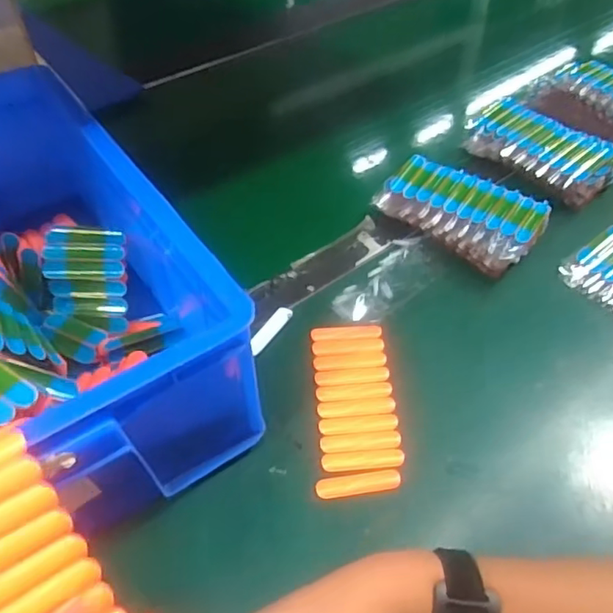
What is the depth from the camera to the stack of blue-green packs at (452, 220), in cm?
60.0
